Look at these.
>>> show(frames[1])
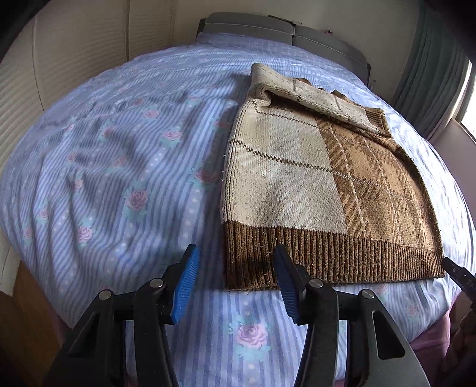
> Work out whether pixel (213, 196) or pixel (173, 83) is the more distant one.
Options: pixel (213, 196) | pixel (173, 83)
pixel (173, 83)
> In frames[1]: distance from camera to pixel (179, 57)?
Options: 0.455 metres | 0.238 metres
0.455 metres
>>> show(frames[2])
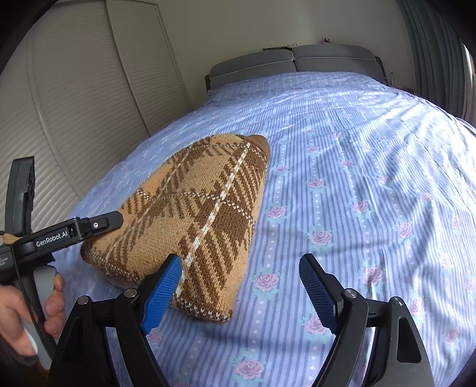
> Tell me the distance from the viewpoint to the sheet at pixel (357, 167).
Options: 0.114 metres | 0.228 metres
0.228 metres
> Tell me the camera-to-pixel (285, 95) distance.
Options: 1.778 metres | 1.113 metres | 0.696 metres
0.696 metres
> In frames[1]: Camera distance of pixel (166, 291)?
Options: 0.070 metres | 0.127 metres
0.070 metres
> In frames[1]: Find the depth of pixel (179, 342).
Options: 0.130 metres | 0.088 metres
0.088 metres
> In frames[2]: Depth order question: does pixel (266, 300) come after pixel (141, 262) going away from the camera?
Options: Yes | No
Yes
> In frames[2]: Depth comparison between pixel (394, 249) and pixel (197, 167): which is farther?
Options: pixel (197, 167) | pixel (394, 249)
pixel (197, 167)
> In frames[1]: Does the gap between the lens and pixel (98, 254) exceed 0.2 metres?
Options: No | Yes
No
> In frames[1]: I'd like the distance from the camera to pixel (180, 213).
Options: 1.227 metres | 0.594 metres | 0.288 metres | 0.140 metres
0.140 metres
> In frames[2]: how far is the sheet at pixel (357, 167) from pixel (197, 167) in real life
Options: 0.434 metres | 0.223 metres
0.223 metres
